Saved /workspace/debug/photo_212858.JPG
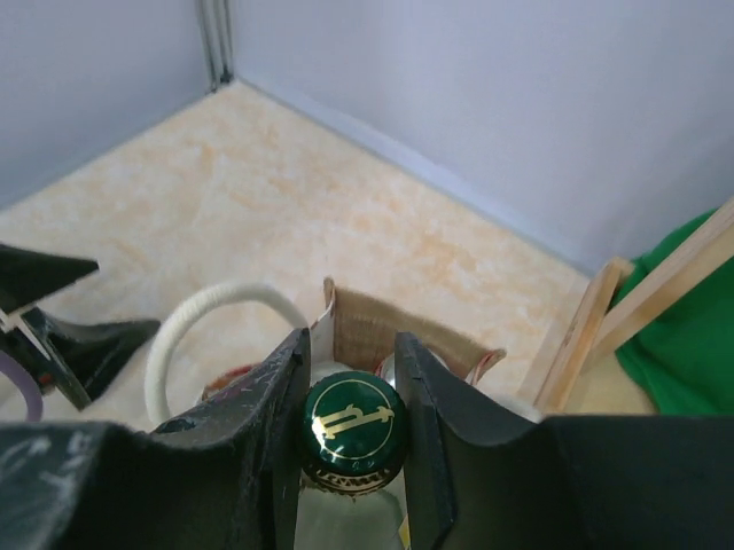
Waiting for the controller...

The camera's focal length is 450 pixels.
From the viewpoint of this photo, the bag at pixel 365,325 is 0.347 m away.
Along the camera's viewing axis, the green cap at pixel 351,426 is 0.107 m out.
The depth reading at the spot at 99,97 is 0.605 m.
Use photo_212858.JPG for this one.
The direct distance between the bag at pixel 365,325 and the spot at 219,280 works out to 0.220 m.
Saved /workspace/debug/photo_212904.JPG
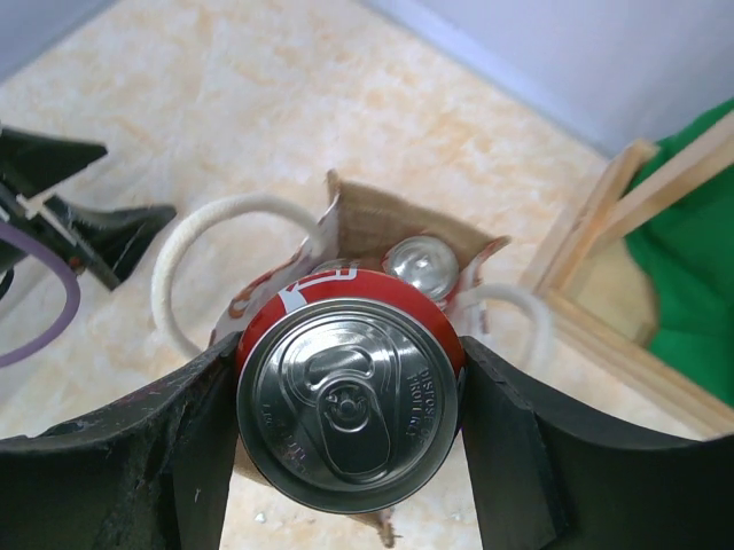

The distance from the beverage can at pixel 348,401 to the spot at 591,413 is 0.052 m.
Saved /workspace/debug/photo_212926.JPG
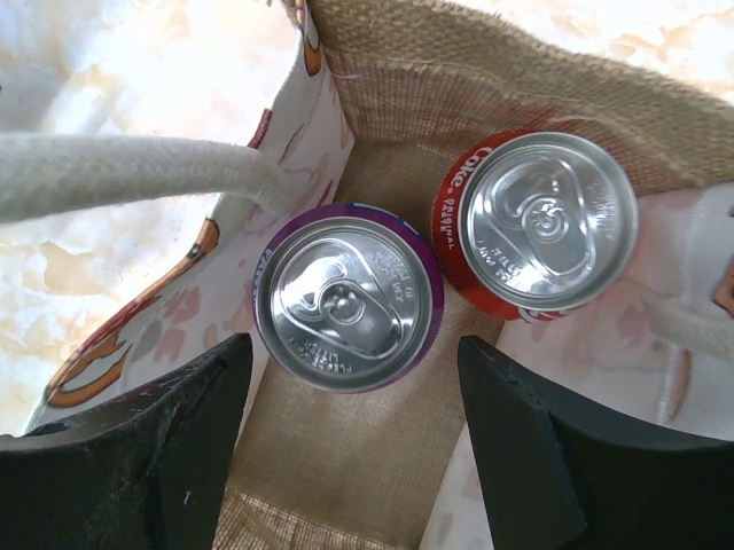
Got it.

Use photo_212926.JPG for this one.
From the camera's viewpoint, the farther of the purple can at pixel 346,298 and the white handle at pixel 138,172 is the purple can.
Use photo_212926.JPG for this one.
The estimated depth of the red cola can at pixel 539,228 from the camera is 0.134 m.
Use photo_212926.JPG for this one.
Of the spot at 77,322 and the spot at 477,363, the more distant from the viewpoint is the spot at 77,322.
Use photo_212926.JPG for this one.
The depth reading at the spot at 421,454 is 0.251 m.
